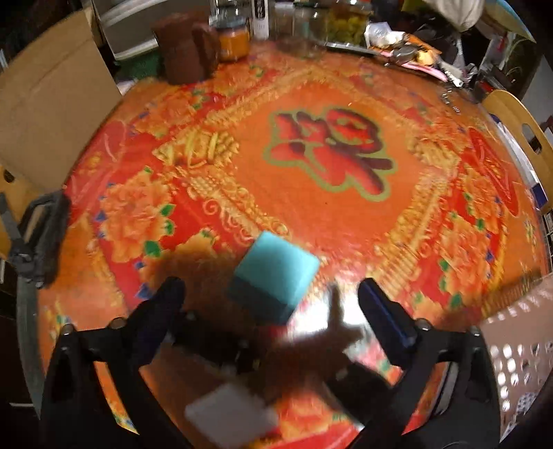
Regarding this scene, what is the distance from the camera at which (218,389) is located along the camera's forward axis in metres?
0.116

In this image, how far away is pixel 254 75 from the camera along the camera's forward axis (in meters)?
0.271

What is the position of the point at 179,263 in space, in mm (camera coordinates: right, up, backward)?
(-75, -38, -158)

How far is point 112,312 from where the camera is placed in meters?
0.137

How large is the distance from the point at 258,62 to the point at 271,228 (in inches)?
11.98

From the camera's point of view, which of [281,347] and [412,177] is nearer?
[281,347]

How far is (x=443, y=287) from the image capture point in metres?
0.142

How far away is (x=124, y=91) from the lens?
283 millimetres

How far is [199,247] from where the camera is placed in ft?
0.537

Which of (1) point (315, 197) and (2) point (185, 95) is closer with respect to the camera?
(1) point (315, 197)

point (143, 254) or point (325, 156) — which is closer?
point (143, 254)

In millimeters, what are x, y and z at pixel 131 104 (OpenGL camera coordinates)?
(-237, 192, -260)

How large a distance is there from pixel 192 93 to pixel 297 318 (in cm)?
31.1

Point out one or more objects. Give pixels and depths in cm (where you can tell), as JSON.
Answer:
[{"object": "cardboard box", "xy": [52, 93]}, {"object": "blurred white box", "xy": [228, 414]}, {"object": "brown jug", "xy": [187, 52], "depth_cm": 22.3}, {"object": "white perforated basket", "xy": [518, 349]}, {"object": "teal box", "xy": [277, 273]}]

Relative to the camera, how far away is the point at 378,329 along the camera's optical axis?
0.272ft

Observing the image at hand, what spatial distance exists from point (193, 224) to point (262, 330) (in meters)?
0.104

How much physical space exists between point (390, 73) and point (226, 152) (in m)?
0.375

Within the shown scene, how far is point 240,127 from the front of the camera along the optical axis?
218mm
